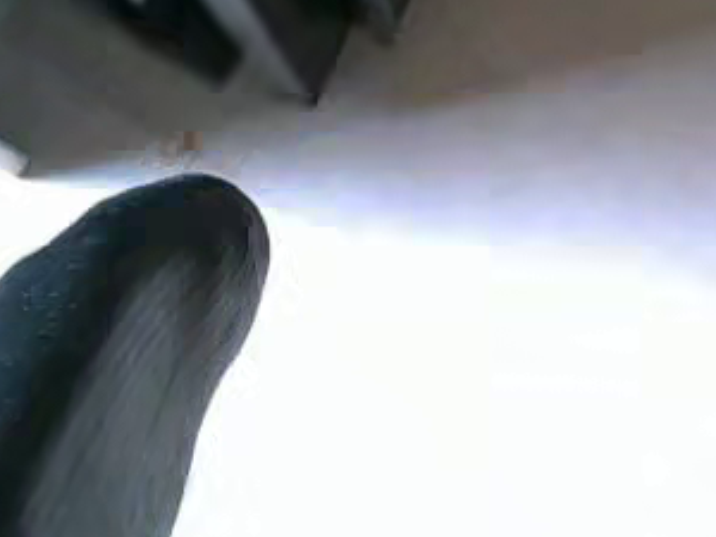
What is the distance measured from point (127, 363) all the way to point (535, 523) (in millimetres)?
604

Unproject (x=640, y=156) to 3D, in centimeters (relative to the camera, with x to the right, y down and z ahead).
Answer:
(21.1, -8.3, 69.5)

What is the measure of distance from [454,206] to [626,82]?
170 mm

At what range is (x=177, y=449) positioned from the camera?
83 mm

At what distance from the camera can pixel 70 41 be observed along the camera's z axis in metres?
0.784

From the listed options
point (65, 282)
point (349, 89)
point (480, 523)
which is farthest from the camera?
point (349, 89)

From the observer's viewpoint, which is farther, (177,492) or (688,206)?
(688,206)

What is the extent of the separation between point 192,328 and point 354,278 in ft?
2.017

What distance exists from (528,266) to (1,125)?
1.364 feet

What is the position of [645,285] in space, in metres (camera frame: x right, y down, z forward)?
(0.203, 0.012, 0.662)

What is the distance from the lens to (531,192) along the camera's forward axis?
69.6 centimetres

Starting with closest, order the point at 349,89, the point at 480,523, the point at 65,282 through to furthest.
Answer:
the point at 65,282 → the point at 480,523 → the point at 349,89

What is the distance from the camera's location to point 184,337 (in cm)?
8.2

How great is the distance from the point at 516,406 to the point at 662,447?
0.333 ft

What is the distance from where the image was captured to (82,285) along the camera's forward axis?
0.245 feet

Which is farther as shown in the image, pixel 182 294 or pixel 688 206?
pixel 688 206

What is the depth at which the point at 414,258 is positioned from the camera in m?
0.695

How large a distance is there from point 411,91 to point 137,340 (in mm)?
680

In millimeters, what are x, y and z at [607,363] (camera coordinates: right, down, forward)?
(172, 66, 654)

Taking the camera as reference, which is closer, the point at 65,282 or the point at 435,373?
the point at 65,282

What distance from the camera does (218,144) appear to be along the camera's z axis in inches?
29.30

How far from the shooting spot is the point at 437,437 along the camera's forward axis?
661 mm

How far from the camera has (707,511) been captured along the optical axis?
0.624 metres
